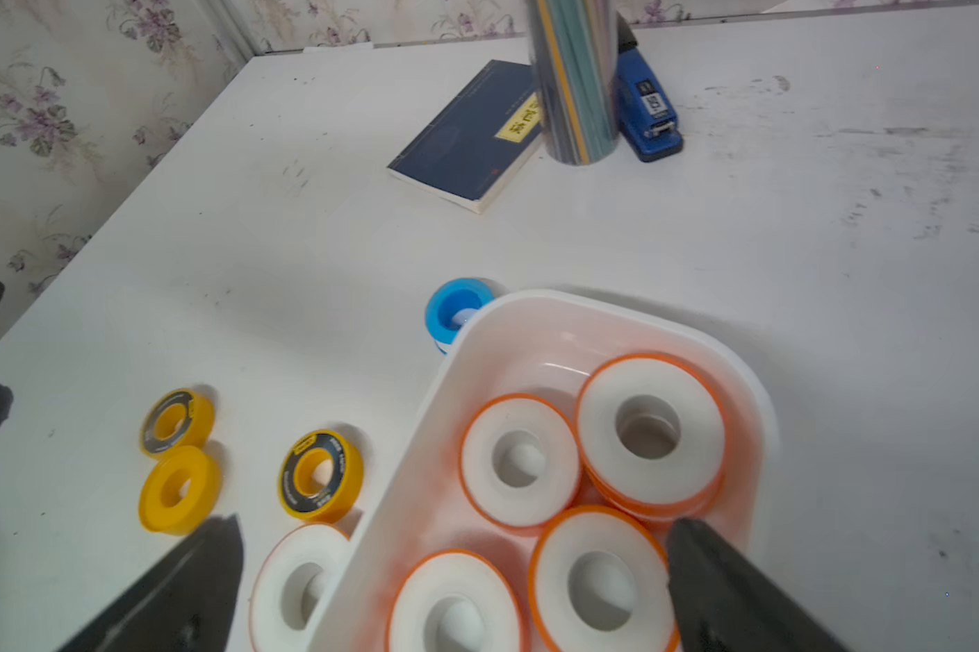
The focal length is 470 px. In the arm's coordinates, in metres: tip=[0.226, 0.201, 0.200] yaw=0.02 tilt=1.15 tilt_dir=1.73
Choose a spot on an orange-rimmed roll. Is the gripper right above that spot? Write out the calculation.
Orange-rimmed roll: at (454, 634)
Spot straight below the gripper: (551, 616)
Error right in the picture ~ -0.054 m
Error up in the picture ~ -0.005 m
Picture right, in the arm's axes = (cos(yaw), sin(yaw)) = (cos(0.02), sin(0.02)) = (1.000, 0.020)
Picture up, in the arm's axes = (-sin(yaw), cos(yaw)) = (-0.020, 1.000)
Move = error right * picture right + error up * picture up = -0.054 * (1.000, 0.020) + (-0.005) * (-0.020, 1.000) = (-0.054, -0.006) m
Goal = tip + move = (0.226, 0.201) + (-0.054, -0.006) = (0.172, 0.195) m
Distance to move = sqrt((-0.054)**2 + (-0.006)**2) = 0.054 m
Lined up (within 0.02 m)? 0.054 >= 0.02, so no
